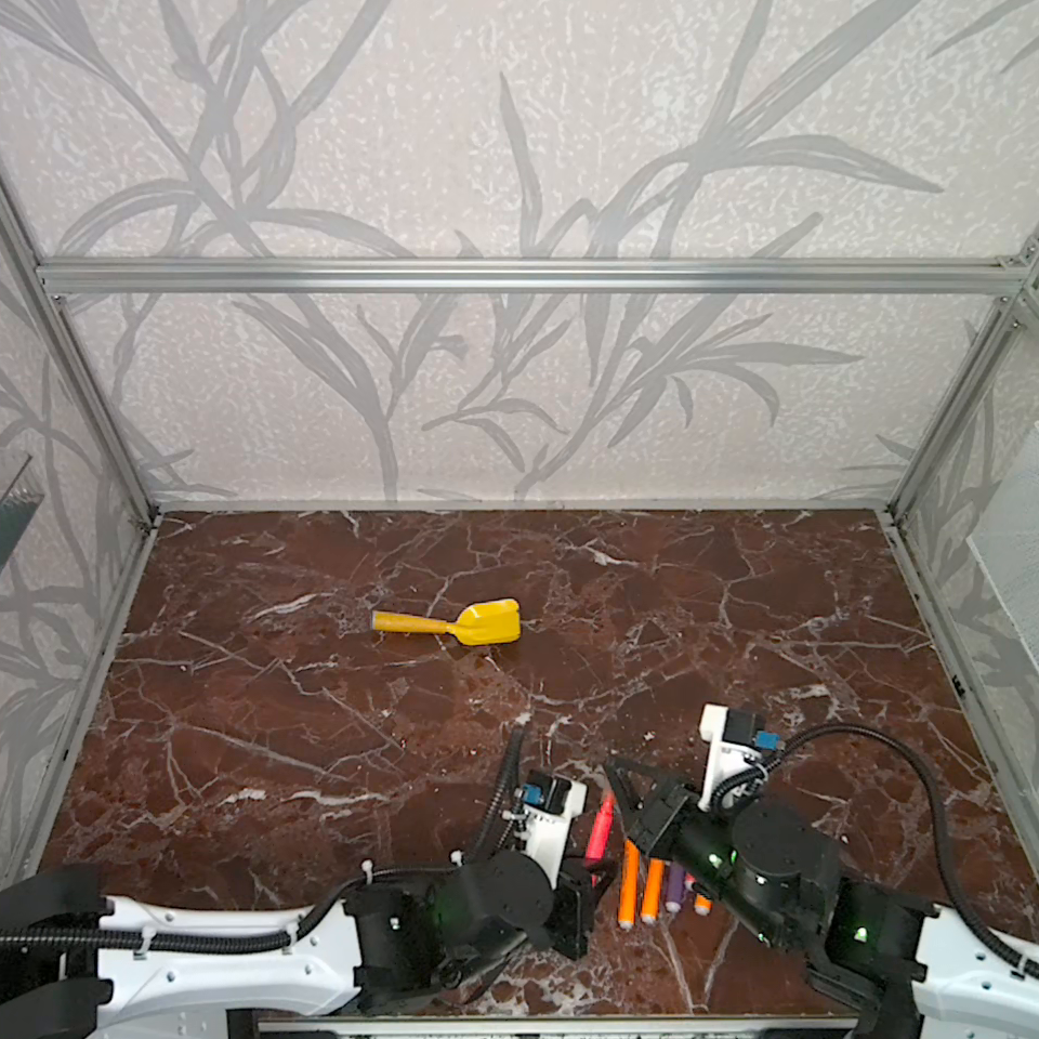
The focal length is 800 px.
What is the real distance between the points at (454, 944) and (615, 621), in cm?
59.3
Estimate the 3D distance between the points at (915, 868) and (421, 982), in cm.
60.8
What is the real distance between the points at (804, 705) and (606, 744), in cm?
26.6
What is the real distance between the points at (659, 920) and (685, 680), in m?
0.314
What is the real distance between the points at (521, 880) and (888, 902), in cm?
27.2
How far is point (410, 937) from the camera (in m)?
0.594
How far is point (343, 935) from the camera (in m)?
0.557
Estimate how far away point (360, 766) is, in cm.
96.1
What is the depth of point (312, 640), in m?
1.082
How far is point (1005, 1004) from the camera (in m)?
0.521
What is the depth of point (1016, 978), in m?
0.518
